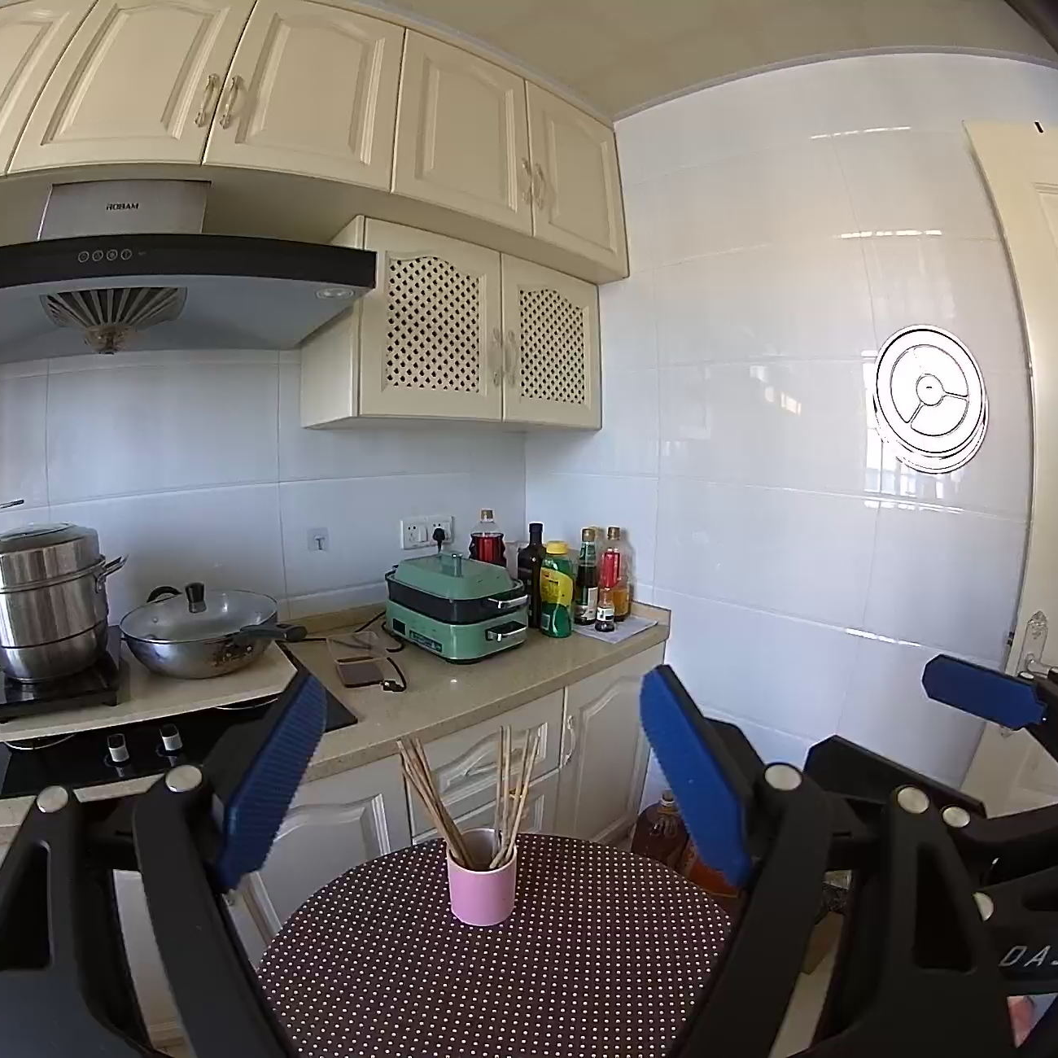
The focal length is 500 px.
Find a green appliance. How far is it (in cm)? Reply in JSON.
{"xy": [451, 604], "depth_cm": 103.8}
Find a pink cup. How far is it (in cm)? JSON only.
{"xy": [483, 898], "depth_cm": 46.7}
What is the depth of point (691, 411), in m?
1.156
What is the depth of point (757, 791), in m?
0.070
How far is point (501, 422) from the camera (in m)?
1.172
